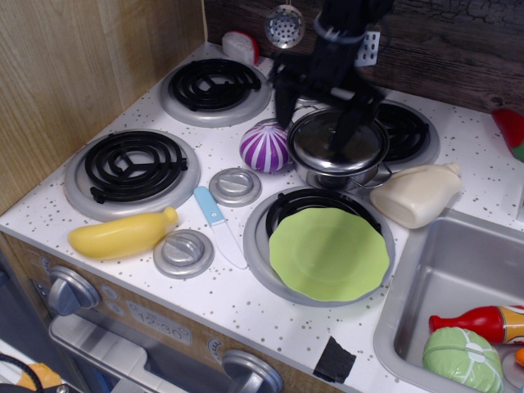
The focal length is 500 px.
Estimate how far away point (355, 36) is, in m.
0.367
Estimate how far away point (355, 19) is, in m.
0.355
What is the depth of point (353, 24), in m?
0.357
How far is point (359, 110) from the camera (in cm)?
40.8
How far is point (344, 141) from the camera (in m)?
0.433
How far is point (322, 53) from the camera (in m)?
0.386
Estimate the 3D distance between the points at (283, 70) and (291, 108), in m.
0.043
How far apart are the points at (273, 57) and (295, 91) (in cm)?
3.5
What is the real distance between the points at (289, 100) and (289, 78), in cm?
2.1
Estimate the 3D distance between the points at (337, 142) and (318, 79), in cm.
6.2
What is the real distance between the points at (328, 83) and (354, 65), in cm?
3.8
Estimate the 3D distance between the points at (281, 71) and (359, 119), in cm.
7.7
